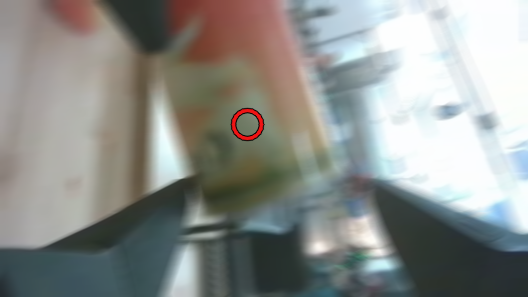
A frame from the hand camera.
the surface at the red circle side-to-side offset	Left 1.6cm.
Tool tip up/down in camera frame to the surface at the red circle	Up.
